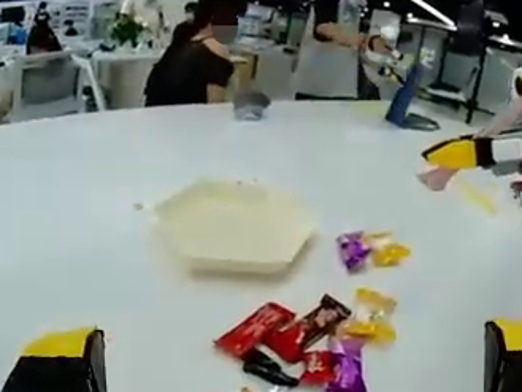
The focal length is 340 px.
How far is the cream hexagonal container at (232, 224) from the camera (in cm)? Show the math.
Actual span ≈ 20.6 cm
Opposite edges: (157, 225), (314, 231)
Span in the image = √((314 - 157)² + (231 - 225)²) = 157 px
Distance from the camera = focal length · actual span / span in the image = 340 · 20.6 / 157 = 44.6 cm
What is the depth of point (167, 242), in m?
0.413
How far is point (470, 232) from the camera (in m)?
0.558
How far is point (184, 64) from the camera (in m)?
1.114
